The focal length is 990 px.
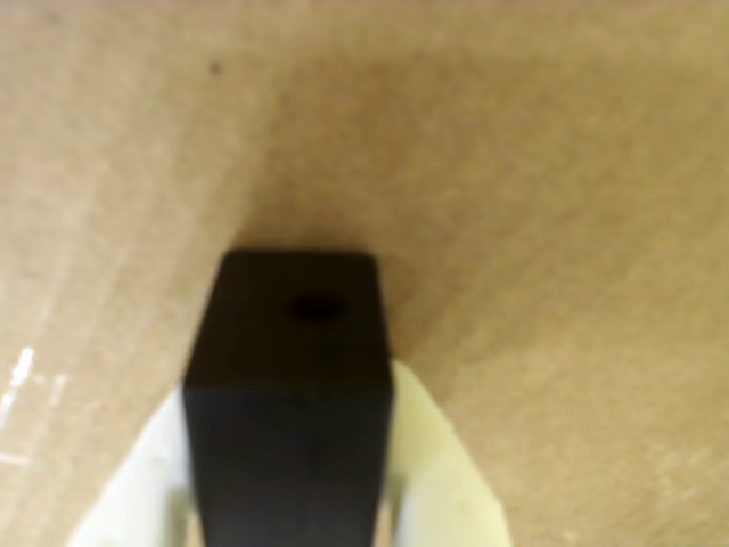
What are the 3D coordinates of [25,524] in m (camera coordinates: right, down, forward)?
(-0.045, 0.035, 0.130)

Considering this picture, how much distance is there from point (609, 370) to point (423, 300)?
1.10 inches

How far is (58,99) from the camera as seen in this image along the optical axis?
0.09m

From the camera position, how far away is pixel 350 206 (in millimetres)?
102

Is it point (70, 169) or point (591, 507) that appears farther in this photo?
point (591, 507)

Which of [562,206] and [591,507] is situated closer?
[562,206]

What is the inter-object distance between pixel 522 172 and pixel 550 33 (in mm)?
15

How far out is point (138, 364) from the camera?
114mm

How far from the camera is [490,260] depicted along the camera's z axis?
0.355 feet

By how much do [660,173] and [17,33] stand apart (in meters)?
0.07

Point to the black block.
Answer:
(289, 342)

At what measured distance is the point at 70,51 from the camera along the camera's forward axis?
0.09 metres

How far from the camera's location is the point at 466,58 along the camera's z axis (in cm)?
9.4

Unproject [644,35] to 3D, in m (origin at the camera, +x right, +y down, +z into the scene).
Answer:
(0.027, -0.021, 0.093)

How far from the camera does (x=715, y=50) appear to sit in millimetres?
95

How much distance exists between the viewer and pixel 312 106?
9.6cm
